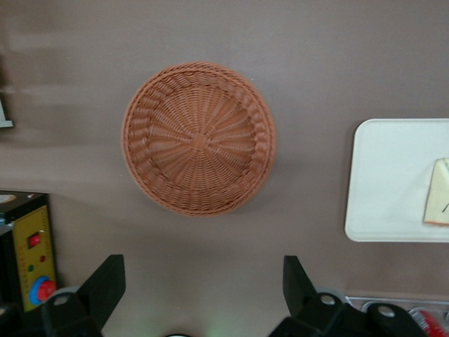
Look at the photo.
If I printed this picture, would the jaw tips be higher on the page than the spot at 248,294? yes
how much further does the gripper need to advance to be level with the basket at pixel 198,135 about 403 mm
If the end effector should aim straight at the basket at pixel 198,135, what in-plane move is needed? left by 41 mm and up by 61 mm
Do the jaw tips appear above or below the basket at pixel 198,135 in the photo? below
